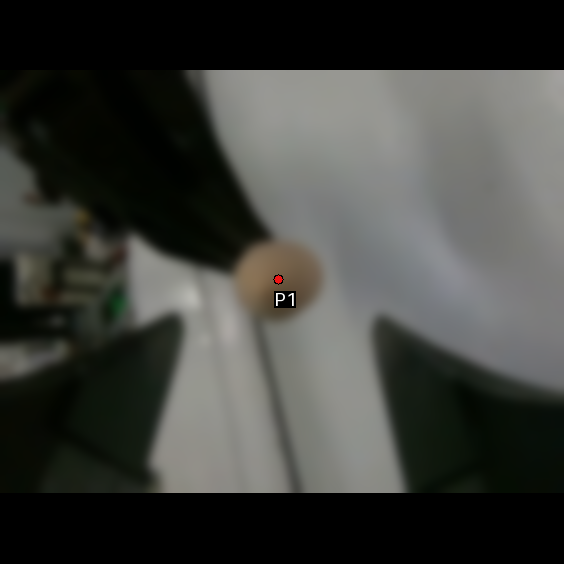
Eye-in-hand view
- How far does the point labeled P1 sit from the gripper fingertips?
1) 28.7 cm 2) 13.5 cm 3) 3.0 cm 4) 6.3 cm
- 3) 3.0 cm
